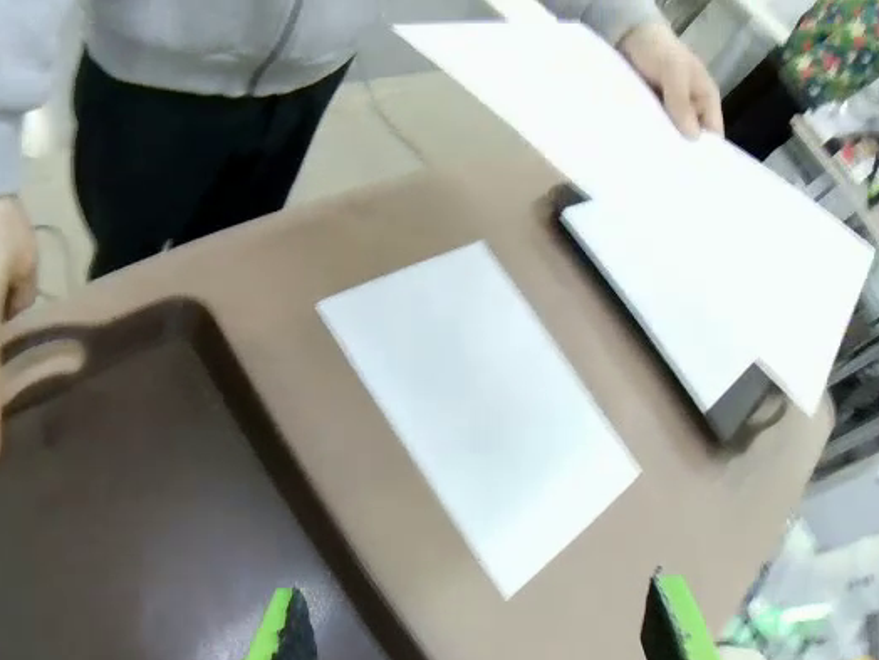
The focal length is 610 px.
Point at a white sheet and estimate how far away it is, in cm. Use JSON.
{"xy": [522, 459], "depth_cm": 54.8}
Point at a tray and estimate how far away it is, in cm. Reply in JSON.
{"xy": [113, 563], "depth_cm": 35.0}
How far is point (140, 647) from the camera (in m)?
0.336
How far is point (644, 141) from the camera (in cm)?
35.6
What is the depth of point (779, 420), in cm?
78.2
